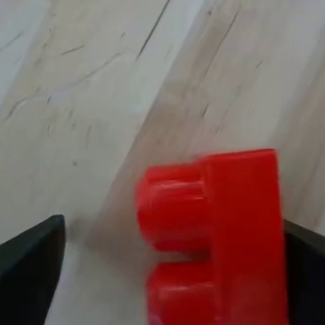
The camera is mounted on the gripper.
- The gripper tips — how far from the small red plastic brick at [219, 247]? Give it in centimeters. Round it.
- 3 centimetres
